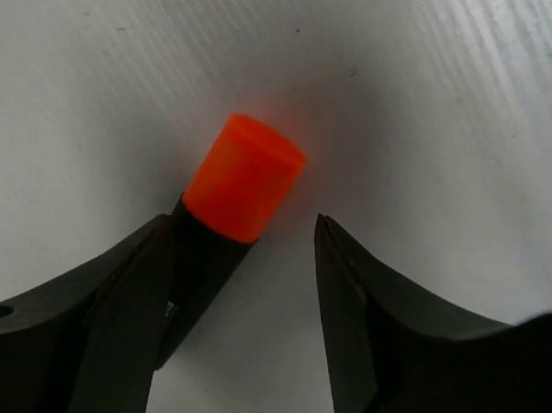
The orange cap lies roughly 2.2 cm from the fingertips.
